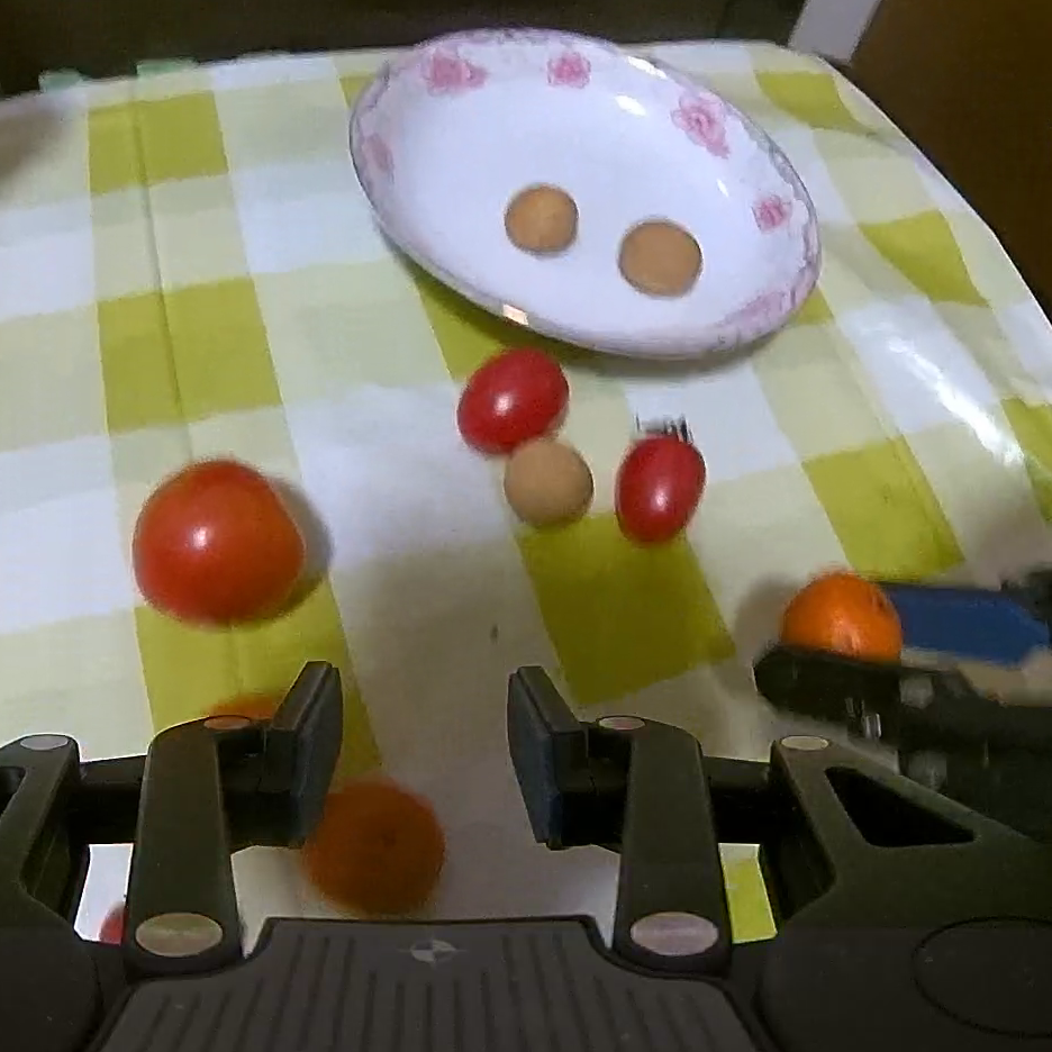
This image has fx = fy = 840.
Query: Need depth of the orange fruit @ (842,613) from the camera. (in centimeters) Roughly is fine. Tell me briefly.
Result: About 18cm.
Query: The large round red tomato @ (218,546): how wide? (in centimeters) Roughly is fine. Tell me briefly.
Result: Around 4cm across.
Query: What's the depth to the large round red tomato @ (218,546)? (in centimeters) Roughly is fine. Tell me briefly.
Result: About 20cm.
